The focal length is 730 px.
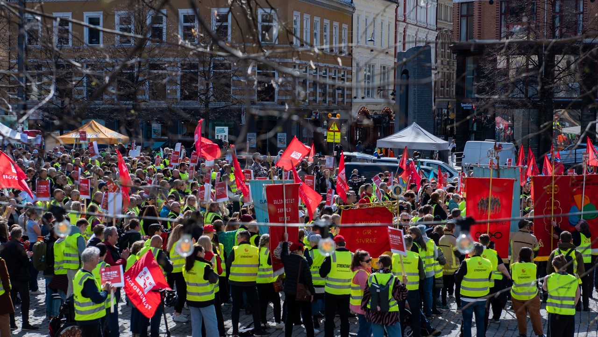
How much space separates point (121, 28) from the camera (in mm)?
31062

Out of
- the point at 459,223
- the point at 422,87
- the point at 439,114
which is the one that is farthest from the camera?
the point at 439,114

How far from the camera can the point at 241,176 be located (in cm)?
1452

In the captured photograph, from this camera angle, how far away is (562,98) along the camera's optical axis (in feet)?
116

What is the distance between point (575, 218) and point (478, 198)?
166 cm

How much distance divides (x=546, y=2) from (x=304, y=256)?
21976 millimetres

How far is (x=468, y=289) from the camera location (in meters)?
9.68

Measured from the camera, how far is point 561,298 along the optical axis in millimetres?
9078

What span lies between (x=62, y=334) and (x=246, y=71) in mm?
5884

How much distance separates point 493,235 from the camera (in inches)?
461

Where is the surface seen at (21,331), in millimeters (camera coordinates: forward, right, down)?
(10461, -3992, 2344)

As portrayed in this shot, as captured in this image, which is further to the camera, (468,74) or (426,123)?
(468,74)

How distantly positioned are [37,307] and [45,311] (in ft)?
1.19

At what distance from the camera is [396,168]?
2252cm

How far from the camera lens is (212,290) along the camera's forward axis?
9359 mm

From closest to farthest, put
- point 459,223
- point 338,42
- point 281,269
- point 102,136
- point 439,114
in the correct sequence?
1. point 459,223
2. point 281,269
3. point 102,136
4. point 338,42
5. point 439,114

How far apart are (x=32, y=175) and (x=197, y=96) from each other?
1746 cm

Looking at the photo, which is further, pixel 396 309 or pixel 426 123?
pixel 426 123

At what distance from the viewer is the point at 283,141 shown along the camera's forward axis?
41156 mm

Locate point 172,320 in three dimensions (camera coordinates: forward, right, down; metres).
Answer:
(11.22, -1.96, 2.34)

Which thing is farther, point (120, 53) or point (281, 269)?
point (120, 53)

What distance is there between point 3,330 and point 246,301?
3.76 meters

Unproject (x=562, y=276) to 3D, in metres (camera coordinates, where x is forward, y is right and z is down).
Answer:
(9.20, 3.33, 1.37)
